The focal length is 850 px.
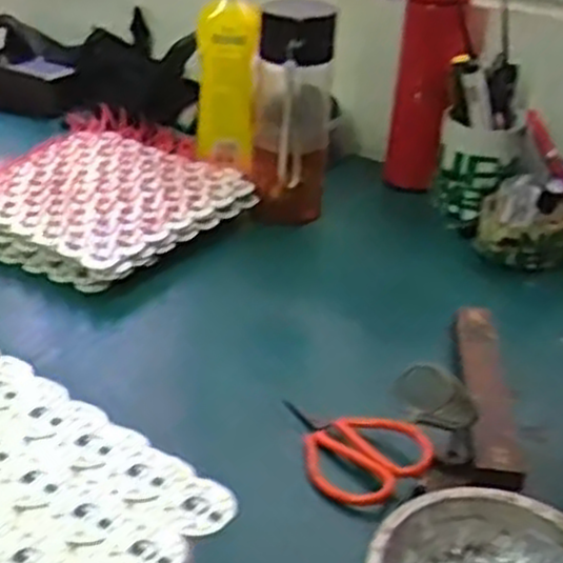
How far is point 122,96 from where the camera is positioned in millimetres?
1019

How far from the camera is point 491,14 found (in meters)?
0.833

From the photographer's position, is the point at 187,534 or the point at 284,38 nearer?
the point at 187,534

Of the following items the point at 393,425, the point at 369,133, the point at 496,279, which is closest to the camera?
the point at 393,425

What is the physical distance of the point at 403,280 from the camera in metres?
0.786

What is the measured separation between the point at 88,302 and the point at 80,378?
0.070 m

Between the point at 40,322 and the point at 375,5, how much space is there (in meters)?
0.486

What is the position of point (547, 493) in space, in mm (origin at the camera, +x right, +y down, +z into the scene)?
(158, 126, 508)

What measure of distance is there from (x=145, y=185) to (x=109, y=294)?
13.2cm

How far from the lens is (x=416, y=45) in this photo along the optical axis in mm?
850

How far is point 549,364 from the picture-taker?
626 millimetres

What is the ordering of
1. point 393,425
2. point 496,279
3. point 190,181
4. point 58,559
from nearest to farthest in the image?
point 58,559, point 393,425, point 496,279, point 190,181

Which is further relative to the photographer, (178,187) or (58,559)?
(178,187)

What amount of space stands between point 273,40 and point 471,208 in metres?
0.251

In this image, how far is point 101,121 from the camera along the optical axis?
94.6 centimetres

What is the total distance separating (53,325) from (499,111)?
453 millimetres

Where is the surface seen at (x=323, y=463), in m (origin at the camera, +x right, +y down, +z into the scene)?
(0.028, 0.123, 0.566)

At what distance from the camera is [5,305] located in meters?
0.754

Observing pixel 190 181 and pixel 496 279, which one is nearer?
pixel 496 279

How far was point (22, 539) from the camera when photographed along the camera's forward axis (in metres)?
0.314

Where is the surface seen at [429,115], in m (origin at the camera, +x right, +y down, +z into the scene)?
(0.146, -0.164, 0.868)

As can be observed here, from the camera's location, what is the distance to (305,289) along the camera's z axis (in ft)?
2.638

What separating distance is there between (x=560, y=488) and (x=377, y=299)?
0.990 ft
